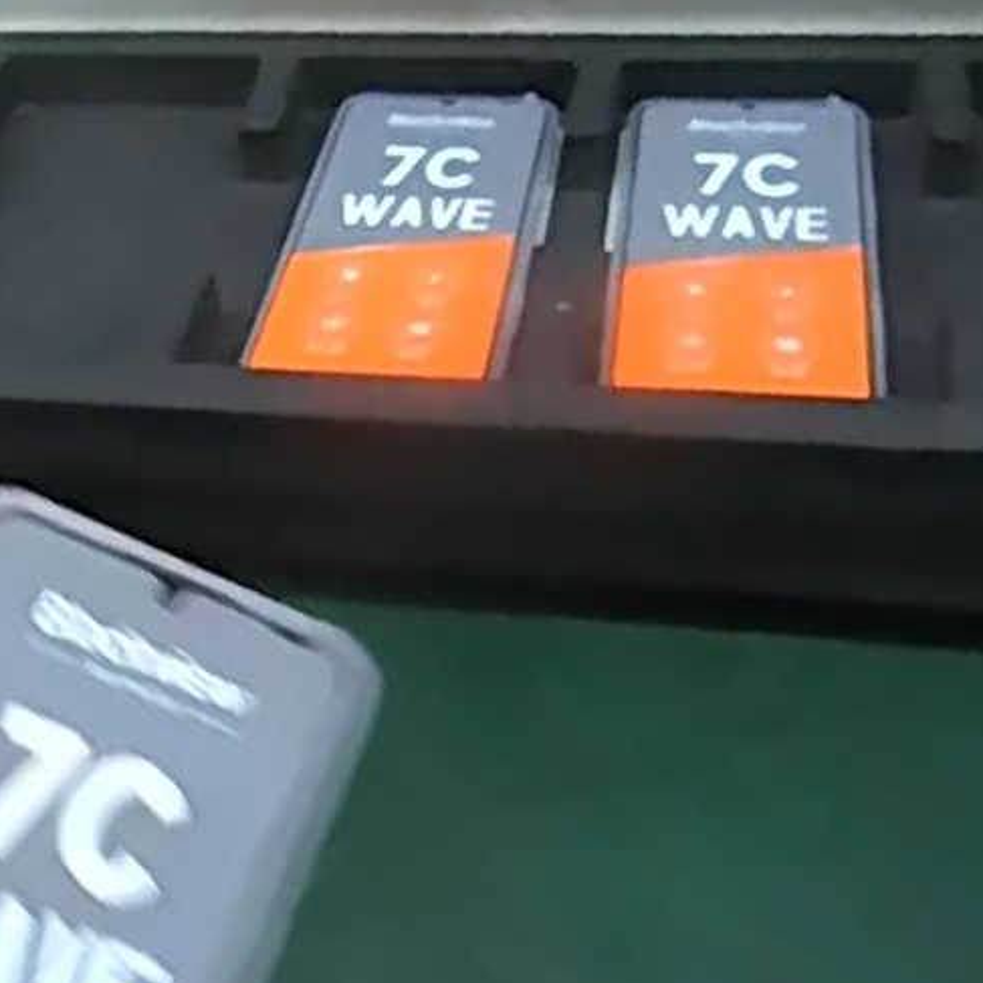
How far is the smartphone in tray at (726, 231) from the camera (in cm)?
49.7
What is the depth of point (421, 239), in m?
0.517
